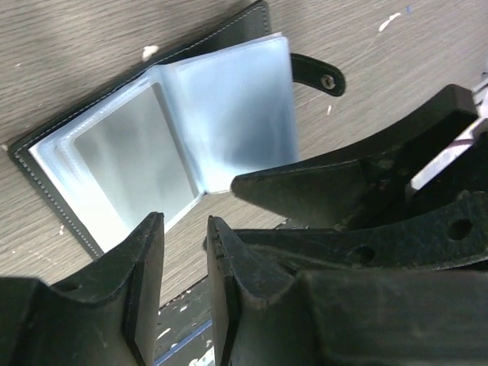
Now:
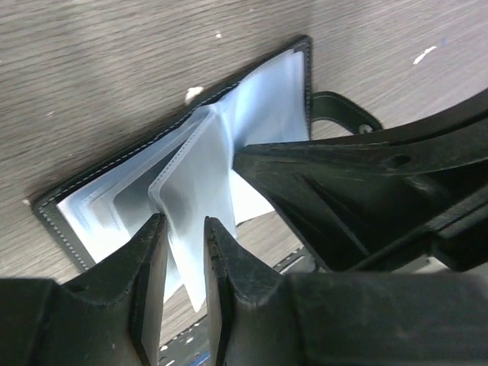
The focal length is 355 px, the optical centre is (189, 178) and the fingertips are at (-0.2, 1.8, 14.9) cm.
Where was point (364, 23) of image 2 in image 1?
out of view
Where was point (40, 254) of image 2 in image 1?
[22, 199]
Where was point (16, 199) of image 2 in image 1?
out of view
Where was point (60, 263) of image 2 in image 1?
[42, 210]
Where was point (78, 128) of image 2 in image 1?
[44, 80]
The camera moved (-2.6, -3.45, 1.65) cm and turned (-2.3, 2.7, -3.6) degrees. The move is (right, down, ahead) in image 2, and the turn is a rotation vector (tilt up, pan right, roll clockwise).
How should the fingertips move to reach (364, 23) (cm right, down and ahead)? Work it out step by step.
Same point in image 1: out of view, so can't triangulate
Estimated depth: about 21.1 cm
Right of the camera: about 10.6 cm
Down from the camera: about -9.3 cm
Offset = (right, down, depth) - fingertips = (10.6, -9.3, 21.1) - (-0.2, 1.8, 14.9) = (10.8, -11.1, 6.2) cm
Between the fingers? no
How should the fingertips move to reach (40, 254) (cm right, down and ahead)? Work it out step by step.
Same point in image 1: (22, 199)
Lens distortion: small
Corrected for the turn = (22, 199) rotated by (2.3, -2.7, 3.6) degrees = (1, 174)
Disparity in y = 174 - 254 = -80 px
Pixels from centre = 174 - 178 = -4 px
Depth = (focal length * move down - pixels from centre * move ahead) / disparity = (355 * (-3.45) - (-4) * 1.65) / (-80) = (-1224.75 - (-6.6)) / (-80) = -1218.15 / (-80) = 15.2 cm
Right of the camera = (x - centre x) * depth / focal length = (40 - 189) * 15.2 / 355 = -6.4 cm
Down from the camera = (y - centre y) * depth / focal length = (254 - 178) * 15.2 / 355 = 3.3 cm
Offset = (right, down, depth) - fingertips = (-6.4, 3.3, 15.2) - (-0.2, 1.8, 14.9) = (-6.2, 1.5, 0.3) cm
Between the fingers? no
